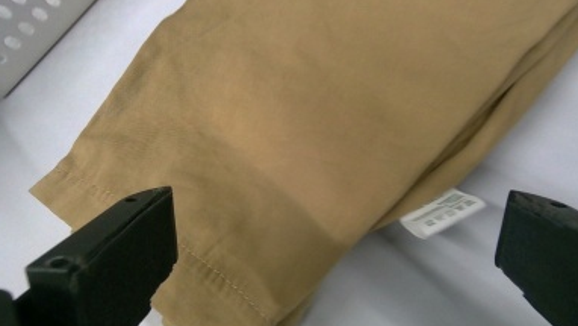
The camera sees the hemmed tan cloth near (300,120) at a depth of 14.0 cm.
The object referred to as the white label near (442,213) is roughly 2.7 cm long.
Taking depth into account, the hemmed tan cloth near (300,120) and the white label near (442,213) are 6.7 cm apart.
